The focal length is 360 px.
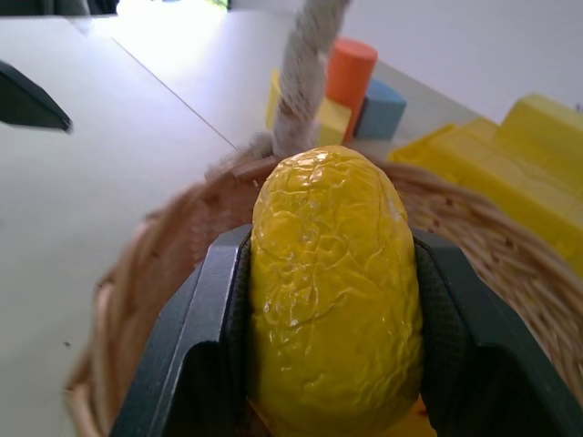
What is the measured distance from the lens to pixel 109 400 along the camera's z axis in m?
0.083

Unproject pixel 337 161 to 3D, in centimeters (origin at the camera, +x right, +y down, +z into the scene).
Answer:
(1.2, -1.4, 8.7)

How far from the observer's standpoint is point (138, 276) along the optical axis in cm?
11.8

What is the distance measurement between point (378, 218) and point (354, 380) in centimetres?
3.3

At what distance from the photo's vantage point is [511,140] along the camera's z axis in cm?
33.0

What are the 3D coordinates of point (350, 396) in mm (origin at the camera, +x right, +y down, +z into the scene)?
(11, 31, 62)

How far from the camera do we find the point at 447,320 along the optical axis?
6.3 centimetres

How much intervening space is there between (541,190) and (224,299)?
0.303 metres

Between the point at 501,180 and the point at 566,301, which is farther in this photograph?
the point at 501,180

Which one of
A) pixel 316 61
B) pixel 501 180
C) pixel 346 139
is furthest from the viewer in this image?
pixel 346 139

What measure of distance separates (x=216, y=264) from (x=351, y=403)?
0.036m

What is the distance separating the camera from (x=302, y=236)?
74 millimetres

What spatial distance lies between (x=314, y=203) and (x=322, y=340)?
0.028 metres

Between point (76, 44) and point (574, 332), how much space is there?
1.884ft

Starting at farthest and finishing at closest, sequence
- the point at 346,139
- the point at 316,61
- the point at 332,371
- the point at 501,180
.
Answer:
1. the point at 346,139
2. the point at 501,180
3. the point at 316,61
4. the point at 332,371

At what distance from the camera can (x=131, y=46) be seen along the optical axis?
1.600 ft

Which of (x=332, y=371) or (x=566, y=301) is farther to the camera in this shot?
(x=566, y=301)

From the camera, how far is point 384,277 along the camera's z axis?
0.070 m

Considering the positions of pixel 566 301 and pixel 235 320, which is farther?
pixel 566 301

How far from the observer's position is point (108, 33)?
505mm

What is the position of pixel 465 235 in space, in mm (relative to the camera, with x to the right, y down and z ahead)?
(102, 10, 205)

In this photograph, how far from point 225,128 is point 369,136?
0.166 m

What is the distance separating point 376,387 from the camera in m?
0.063
